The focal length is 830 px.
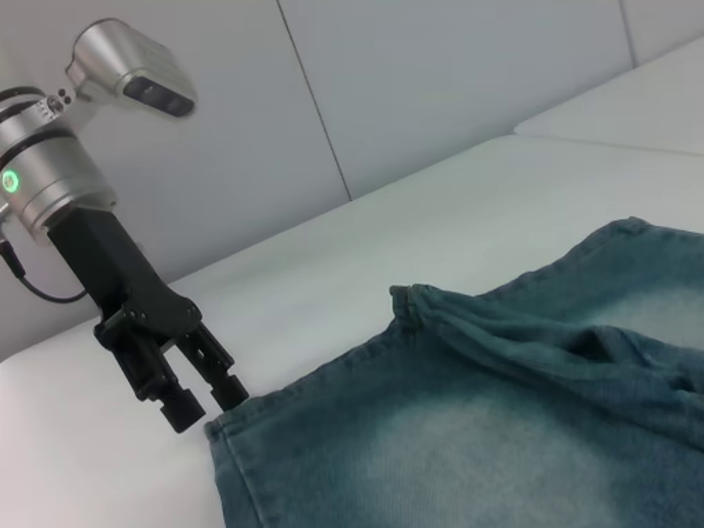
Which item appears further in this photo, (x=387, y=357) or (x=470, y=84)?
(x=470, y=84)

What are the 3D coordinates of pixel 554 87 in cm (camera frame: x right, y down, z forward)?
(23.8, -20.7, 97.2)

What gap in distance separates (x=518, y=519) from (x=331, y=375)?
199 millimetres

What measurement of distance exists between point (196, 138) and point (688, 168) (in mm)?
476

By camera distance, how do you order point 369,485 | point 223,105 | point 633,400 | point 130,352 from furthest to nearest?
1. point 223,105
2. point 130,352
3. point 369,485
4. point 633,400

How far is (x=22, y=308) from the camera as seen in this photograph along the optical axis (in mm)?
855

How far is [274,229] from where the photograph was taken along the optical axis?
3.006 feet

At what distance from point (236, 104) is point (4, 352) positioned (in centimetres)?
34.3

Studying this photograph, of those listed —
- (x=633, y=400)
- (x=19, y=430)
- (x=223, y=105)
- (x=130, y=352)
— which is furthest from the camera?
(x=223, y=105)

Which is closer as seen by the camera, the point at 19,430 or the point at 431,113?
the point at 19,430

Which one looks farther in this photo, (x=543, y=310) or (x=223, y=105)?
(x=223, y=105)

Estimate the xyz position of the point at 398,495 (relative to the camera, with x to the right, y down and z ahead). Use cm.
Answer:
(2.3, 11.1, 40.4)

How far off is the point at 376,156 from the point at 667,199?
1.249ft

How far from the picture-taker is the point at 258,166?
89.0cm

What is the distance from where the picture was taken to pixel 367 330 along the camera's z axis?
595mm

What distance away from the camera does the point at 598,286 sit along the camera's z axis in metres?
0.526

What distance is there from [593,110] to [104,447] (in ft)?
2.013

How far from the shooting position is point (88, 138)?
0.829 metres

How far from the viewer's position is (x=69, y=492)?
533 mm

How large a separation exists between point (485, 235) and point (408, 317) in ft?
0.539

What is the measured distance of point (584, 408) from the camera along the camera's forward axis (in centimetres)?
40.4

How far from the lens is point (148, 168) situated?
0.855 metres

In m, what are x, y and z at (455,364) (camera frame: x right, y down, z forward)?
(0.062, 0.060, 0.497)
